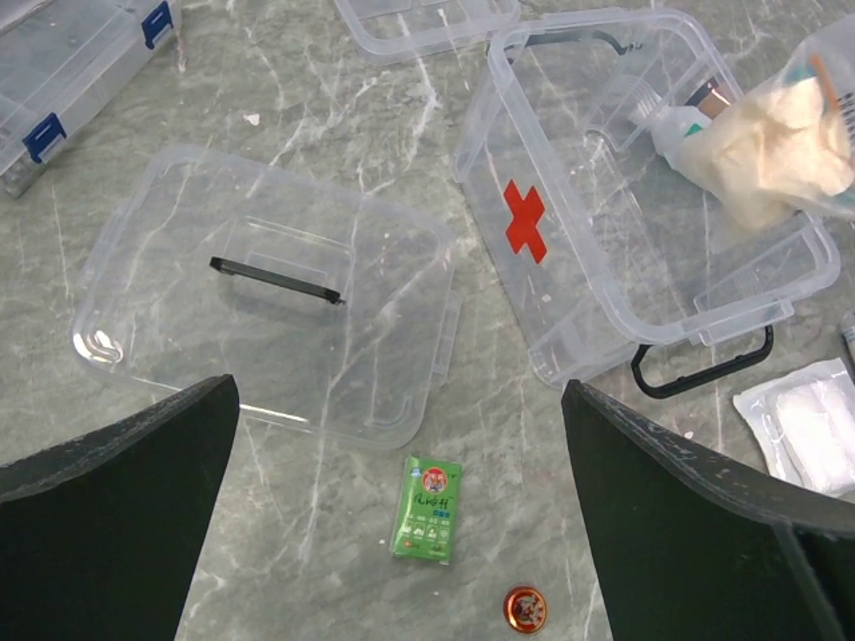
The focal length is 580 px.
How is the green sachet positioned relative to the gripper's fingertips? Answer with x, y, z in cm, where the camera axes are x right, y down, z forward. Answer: (1.1, 8.5, 19.7)
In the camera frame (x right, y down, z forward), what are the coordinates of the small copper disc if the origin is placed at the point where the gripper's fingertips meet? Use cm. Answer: (6.8, 15.4, 19.9)
